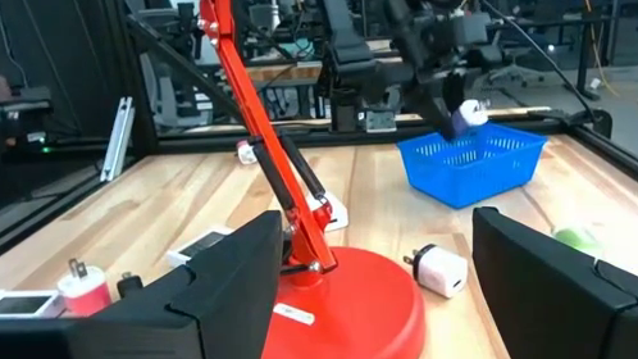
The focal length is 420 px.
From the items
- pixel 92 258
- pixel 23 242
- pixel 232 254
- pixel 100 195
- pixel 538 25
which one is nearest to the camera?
pixel 232 254

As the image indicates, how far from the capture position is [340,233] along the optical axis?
0.457m

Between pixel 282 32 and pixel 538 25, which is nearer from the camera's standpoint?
pixel 282 32

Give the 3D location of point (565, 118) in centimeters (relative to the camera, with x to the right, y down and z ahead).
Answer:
(40.6, -10.0, 66.6)

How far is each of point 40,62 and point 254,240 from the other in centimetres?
347.4

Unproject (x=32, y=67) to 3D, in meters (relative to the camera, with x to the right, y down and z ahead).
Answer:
(-1.873, -0.737, 2.850)

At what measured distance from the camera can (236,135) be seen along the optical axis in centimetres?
76.6

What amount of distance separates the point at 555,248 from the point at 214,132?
75.4cm

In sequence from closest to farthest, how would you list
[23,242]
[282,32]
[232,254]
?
[232,254], [23,242], [282,32]

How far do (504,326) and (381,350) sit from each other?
196 mm

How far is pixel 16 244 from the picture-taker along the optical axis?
500mm

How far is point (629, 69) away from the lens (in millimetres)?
3602

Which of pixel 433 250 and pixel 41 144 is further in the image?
pixel 41 144

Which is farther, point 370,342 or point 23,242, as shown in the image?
point 23,242

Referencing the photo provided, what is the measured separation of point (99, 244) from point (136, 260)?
0.069m

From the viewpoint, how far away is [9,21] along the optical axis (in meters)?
2.732

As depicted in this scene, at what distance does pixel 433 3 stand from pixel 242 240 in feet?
1.466

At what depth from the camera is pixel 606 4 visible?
11.295 feet

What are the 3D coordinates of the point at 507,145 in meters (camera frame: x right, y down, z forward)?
(0.254, -0.046, 0.551)

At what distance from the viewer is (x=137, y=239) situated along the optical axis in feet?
1.591

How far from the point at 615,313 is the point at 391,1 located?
0.487 meters

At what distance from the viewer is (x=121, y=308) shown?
0.064 meters

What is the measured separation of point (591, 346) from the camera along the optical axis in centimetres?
6.3
